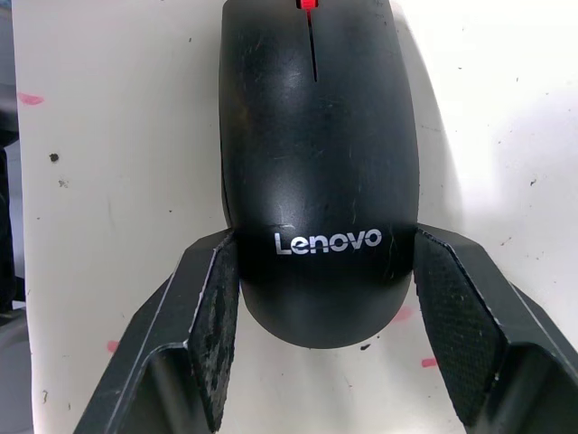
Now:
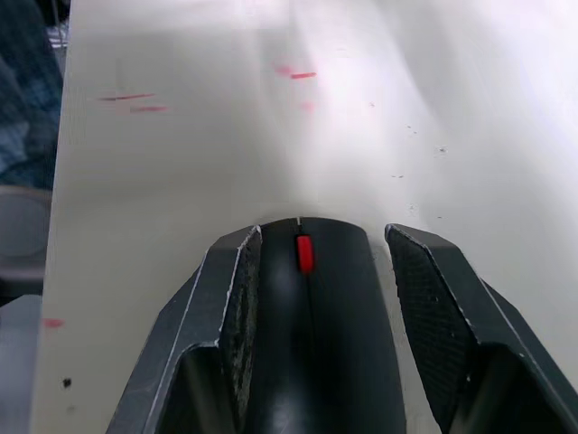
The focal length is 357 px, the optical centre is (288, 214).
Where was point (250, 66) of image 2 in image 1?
out of view
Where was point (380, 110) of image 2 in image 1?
out of view
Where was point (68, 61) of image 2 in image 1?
out of view
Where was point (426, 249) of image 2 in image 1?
on the gripper
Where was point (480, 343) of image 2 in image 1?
on the gripper
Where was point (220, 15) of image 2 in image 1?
out of view
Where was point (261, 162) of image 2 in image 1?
out of view
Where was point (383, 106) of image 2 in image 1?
out of view
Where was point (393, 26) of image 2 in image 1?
out of view
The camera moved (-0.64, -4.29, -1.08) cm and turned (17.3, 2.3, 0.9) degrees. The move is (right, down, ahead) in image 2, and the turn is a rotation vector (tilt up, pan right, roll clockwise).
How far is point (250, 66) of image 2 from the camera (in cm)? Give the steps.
Match in image 1: out of view, so can't triangulate
Depth ≈ 19.5 cm
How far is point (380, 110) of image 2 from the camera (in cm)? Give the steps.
Match in image 1: out of view, so can't triangulate
Depth ≈ 18.3 cm
